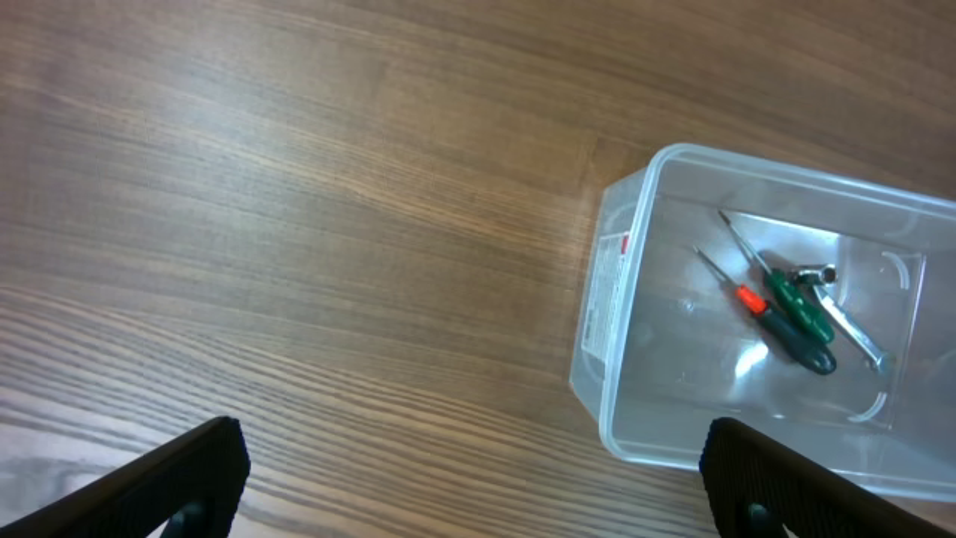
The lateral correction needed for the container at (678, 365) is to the right.
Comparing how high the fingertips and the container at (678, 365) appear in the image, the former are lower.
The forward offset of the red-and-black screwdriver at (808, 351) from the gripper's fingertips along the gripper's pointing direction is 0.24 m.
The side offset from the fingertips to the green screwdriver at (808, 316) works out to 0.26 m right.
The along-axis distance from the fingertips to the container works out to 0.24 m.
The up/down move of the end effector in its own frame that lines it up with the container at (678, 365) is 0.16 m down.
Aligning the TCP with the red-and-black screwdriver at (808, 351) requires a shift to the right.
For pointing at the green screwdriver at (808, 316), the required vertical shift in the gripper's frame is down.
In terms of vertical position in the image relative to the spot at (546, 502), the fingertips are further up.
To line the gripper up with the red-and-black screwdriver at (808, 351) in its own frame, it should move 0.26 m right and 0.15 m down.
